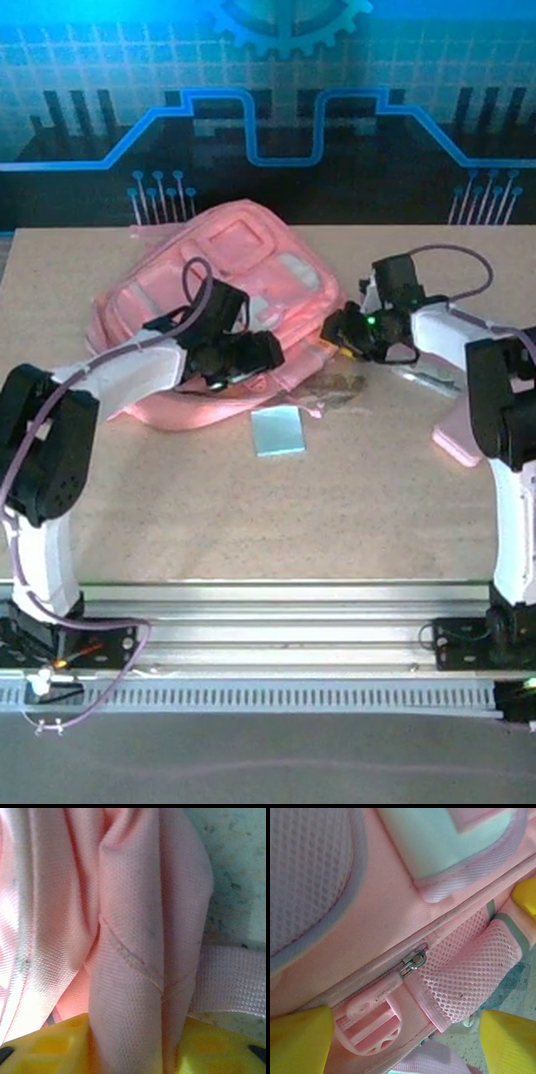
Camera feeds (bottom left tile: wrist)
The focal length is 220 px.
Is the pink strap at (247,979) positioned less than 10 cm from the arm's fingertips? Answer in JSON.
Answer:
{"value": true}
